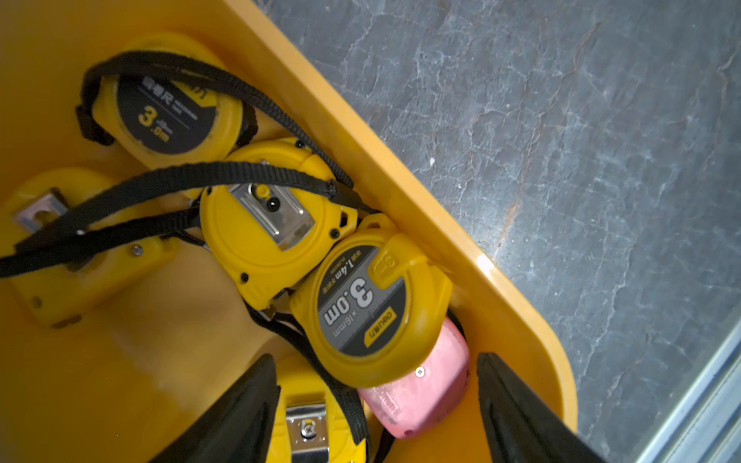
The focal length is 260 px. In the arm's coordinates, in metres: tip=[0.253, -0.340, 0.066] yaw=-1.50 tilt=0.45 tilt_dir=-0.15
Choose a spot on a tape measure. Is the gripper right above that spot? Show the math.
Tape measure: pixel (369, 306)
Spot straight below the gripper: (374, 371)
Offset right in the picture ≈ -0.002 m
Offset up in the picture ≈ 0.021 m
Picture right, in the arm's axes = (cos(yaw), sin(yaw)) = (cos(-1.50), sin(-1.50)) = (0.071, -0.997)
Picture up, in the arm's axes = (-sin(yaw), cos(yaw)) = (0.997, 0.071)
Move = offset right × picture right + offset up × picture up = -0.002 × (0.071, -0.997) + 0.021 × (0.997, 0.071) = (0.021, 0.003) m
New position = tip + move = (0.253, -0.340) + (0.021, 0.003) = (0.274, -0.337) m
Distance to move = √(0.021² + 0.003²) = 0.021 m
Lined up (within 0.02 m)? 0.021 ≥ 0.02, so no
